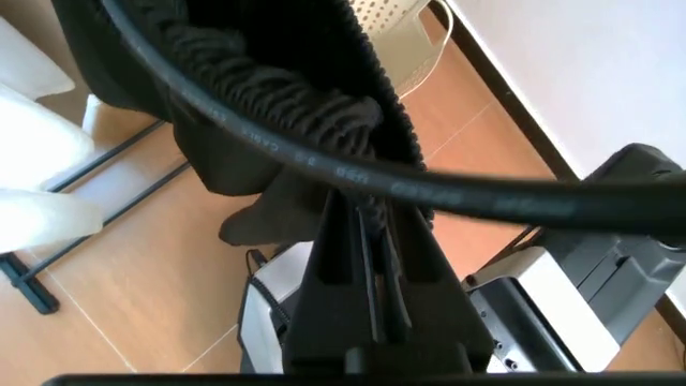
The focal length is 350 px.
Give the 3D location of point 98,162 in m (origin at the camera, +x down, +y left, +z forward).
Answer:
(-0.097, 0.747, 1.077)

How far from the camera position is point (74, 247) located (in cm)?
105.0

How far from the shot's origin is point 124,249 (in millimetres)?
1089

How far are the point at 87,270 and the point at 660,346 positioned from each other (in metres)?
2.28

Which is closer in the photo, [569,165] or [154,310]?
[154,310]

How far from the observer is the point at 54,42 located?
2.413 feet

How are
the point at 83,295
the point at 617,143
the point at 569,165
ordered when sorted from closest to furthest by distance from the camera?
the point at 83,295 < the point at 617,143 < the point at 569,165

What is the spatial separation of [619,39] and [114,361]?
1.78 metres

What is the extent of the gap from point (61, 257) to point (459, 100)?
4.952 feet

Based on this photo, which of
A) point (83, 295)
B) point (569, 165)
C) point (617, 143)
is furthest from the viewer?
point (569, 165)

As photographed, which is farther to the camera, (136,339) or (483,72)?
(483,72)

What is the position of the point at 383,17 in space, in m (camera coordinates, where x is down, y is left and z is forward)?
(-0.586, -0.143, 1.164)

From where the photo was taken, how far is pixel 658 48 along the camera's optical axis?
971 mm

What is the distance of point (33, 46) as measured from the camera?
688 millimetres

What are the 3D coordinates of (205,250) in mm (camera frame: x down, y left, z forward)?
(184, 439, 1145)

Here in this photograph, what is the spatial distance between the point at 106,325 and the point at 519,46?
5.468 feet

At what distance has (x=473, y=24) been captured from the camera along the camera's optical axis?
4.481 ft

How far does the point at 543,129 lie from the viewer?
4.649 ft

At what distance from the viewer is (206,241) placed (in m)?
1.15

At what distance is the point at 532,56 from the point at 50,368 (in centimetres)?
184.1

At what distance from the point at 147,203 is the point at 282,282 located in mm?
534

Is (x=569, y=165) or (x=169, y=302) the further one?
(x=569, y=165)

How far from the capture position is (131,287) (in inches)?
42.44
